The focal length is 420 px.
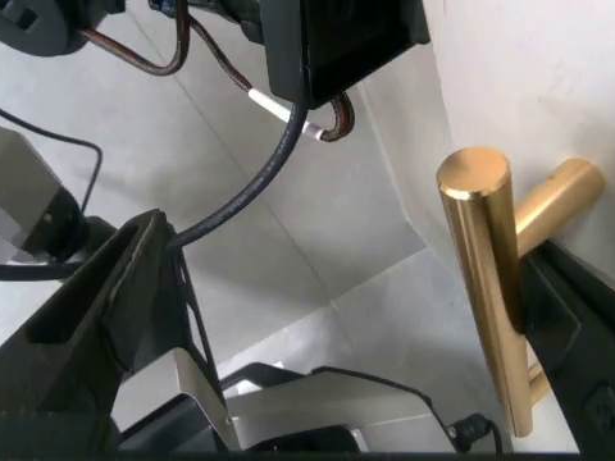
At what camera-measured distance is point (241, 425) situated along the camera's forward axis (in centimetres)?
60.5

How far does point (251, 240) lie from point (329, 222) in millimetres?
147

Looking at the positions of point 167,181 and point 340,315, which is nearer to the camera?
point 167,181

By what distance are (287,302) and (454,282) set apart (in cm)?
33.3

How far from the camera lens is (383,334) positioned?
0.81 meters

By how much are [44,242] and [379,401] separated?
43.1cm

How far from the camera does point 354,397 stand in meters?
0.56

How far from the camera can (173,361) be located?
393mm

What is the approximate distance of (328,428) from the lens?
1.807 ft

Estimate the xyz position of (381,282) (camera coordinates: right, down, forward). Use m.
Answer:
(0.153, 0.109, 0.890)

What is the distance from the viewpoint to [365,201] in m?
0.78

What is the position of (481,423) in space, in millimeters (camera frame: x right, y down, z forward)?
(209, 233, 513)

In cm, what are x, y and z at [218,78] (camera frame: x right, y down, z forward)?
(-12.2, -20.7, 57.2)

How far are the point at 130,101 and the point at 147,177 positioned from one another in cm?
11.7

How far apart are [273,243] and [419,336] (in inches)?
12.46

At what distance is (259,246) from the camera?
0.77m

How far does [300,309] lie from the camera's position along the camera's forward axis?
0.90 m

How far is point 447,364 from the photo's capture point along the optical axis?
72.4 cm

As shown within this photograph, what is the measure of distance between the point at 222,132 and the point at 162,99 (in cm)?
9.4

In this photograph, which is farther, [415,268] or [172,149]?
[415,268]
